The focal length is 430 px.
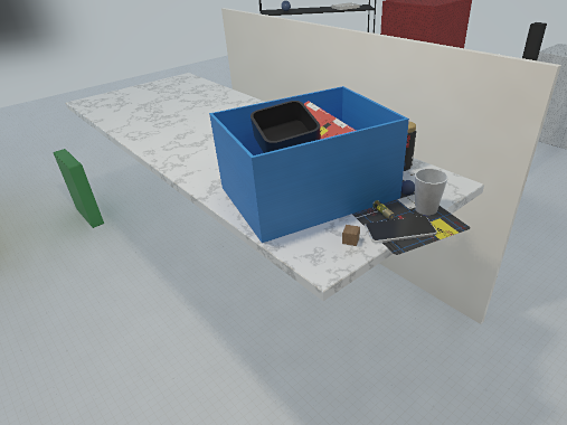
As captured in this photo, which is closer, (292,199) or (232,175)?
(292,199)

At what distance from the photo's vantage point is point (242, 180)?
1007 mm

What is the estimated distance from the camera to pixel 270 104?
1169mm

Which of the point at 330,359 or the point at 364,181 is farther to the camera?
the point at 330,359

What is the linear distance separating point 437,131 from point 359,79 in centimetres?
39.7

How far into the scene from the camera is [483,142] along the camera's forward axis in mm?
1391

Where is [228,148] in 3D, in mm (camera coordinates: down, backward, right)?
(-153, -1035, -130)

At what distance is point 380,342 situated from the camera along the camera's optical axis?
1.657m

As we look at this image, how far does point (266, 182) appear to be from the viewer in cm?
92.9

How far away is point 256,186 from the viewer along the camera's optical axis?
3.026 feet

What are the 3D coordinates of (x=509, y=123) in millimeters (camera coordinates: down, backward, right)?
(-275, -1300, 698)

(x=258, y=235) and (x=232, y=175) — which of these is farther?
(x=232, y=175)

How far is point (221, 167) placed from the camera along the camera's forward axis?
116.2 cm

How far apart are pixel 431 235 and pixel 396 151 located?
22.3 centimetres

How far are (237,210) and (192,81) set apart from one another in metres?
1.244

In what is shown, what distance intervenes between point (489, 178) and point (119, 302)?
162.7 cm

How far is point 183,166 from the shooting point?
137.1 cm
